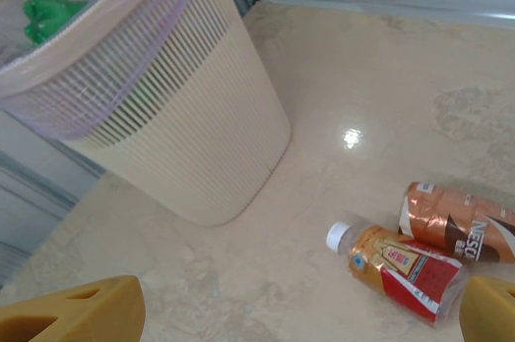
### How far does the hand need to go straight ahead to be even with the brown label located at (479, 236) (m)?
Around 0.200m

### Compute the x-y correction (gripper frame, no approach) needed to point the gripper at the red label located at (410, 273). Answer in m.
0.091m right / 0.166m down

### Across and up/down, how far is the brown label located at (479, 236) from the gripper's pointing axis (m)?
0.152m right / 0.141m down

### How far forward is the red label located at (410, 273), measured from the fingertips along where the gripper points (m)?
Around 0.181m

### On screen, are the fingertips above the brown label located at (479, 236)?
No

